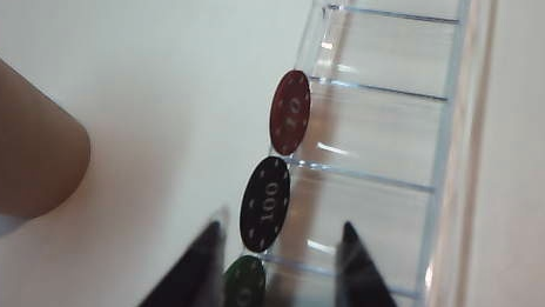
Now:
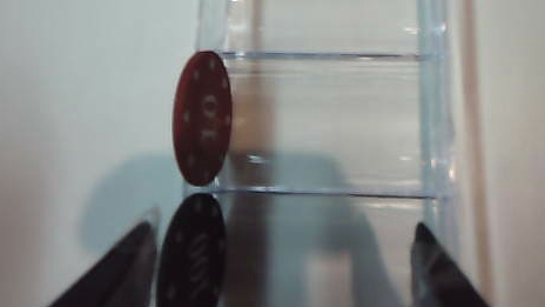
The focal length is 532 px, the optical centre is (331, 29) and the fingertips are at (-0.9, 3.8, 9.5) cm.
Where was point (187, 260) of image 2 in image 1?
[264, 193]
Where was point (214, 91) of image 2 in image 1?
[299, 97]
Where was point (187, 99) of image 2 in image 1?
[282, 93]
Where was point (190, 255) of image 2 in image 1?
[266, 192]
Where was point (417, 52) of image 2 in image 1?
[441, 96]
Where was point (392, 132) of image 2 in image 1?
[415, 147]
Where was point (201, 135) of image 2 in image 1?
[286, 121]
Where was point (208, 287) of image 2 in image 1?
[273, 221]
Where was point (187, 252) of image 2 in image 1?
[265, 187]
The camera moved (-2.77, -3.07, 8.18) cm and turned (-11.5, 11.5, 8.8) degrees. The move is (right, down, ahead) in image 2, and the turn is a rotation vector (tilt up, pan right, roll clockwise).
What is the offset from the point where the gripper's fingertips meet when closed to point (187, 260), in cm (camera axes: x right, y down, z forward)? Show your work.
Match in image 1: (264, 193)
Lens distortion: small
With the camera's turn undone = (264, 193) rotated by (11.5, -11.5, -8.8) degrees = (175, 102)
Shift in y = 102 - 260 = -158 px
Pixels from centre = 102 - 29 = 73 px
Depth = (focal length * move down - pixels from centre * move ahead) / shift = (532 * (-3.07) - 73 * 8.18) / (-158) = (-1633.24 - 597.14) / (-158) = -2230.38 / (-158) = 14.1 cm
Right of the camera = (x - centre x) * depth / focal length = (187 - 331) * 14.1 / 532 = -3.8 cm
Down from the camera = (y - centre y) * depth / focal length = (260 - 29) * 14.1 / 532 = 6.1 cm
Offset = (right, down, depth) - fingertips = (-3.8, 6.1, 14.1) - (-0.9, 3.8, 9.5) = (-2.9, 2.3, 4.6) cm
Would closing now pinch that exact spot? no
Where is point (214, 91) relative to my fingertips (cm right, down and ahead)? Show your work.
Match in image 1: (299, 97)
Lens distortion: small
With the camera's turn undone = (299, 97) rotated by (11.5, -11.5, -8.8) degrees = (193, 3)
Shift in y = 3 - 91 = -88 px
Pixels from centre = 3 - 29 = -26 px
Depth = (focal length * move down - pixels from centre * move ahead) / shift = (532 * (-3.07) - (-26) * 8.18) / (-88) = (-1633.24 - (-212.68)) / (-88) = -1420.56 / (-88) = 16.1 cm
Right of the camera = (x - centre x) * depth / focal length = (214 - 331) * 16.1 / 532 = -3.5 cm
Down from the camera = (y - centre y) * depth / focal length = (91 - 29) * 16.1 / 532 = 1.9 cm
Offset = (right, down, depth) - fingertips = (-3.5, 1.9, 16.1) - (-0.9, 3.8, 9.5) = (-2.6, -1.9, 6.6) cm
Would closing now pinch that exact spot? no
